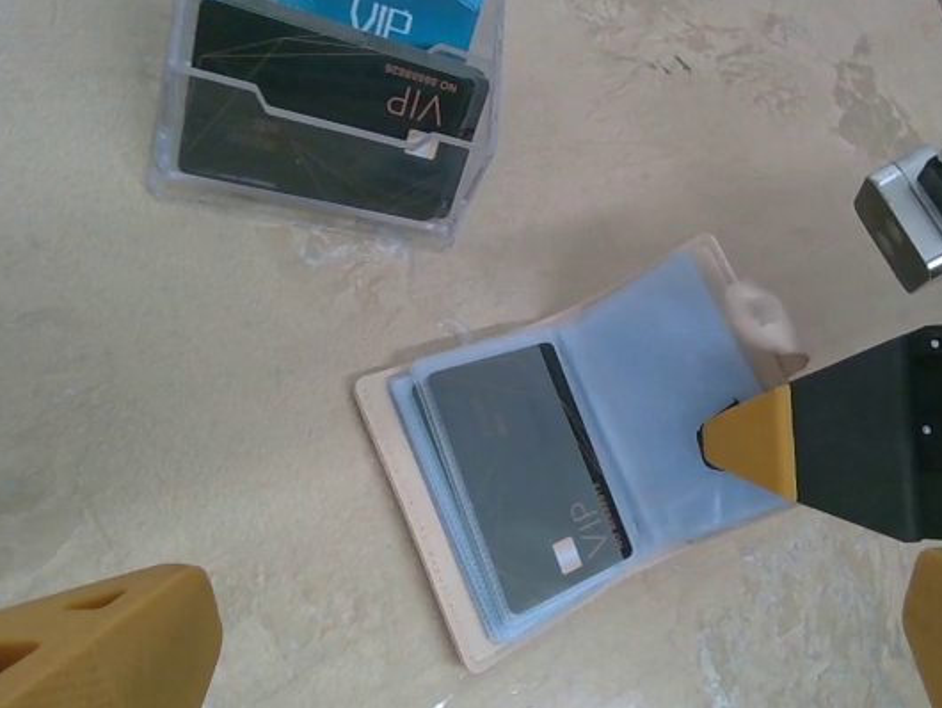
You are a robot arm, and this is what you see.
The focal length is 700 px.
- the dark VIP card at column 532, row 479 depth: 248 mm
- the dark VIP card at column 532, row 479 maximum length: 86 mm
